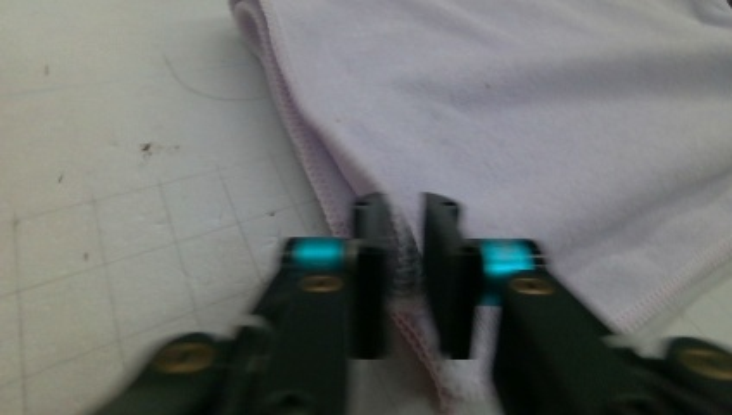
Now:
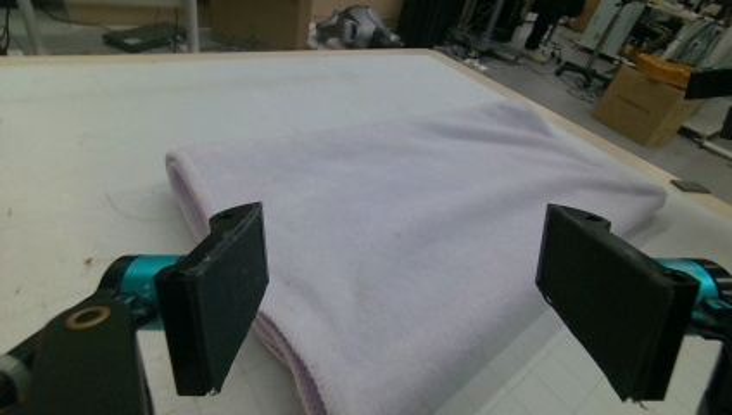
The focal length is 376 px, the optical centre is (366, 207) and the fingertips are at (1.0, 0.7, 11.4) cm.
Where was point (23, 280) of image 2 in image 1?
[67, 165]
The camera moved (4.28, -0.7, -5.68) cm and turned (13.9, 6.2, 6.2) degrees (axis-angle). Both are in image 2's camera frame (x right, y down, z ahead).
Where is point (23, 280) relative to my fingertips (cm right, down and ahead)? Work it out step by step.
Match in image 1: (67, 165)
Lens distortion: small
Without the rotation = (67, 165) rotated by (-13.9, -6.2, -6.2) degrees = (-9, 296)
Parallax in x = -9 - 23 = -32 px
Pixels from centre = -9 - 366 = -375 px
Depth = (focal length * move right - pixels from centre * move ahead) / parallax = (376 * 4.28 - (-375) * (-5.68)) / (-32) = (1609.28 - 2130) / (-32) = -520.72 / (-32) = 16.3 cm
Right of the camera = (x - centre x) * depth / focal length = (23 - 366) * 16.3 / 376 = -14.9 cm
Down from the camera = (y - centre y) * depth / focal length = (280 - 207) * 16.3 / 376 = 3.2 cm
From the fingertips = (right, down, depth) - fingertips = (-14.9, 3.2, 16.3) - (1.0, 0.7, 11.4) = (-15.9, 2.5, 4.9) cm
Between the fingers? no
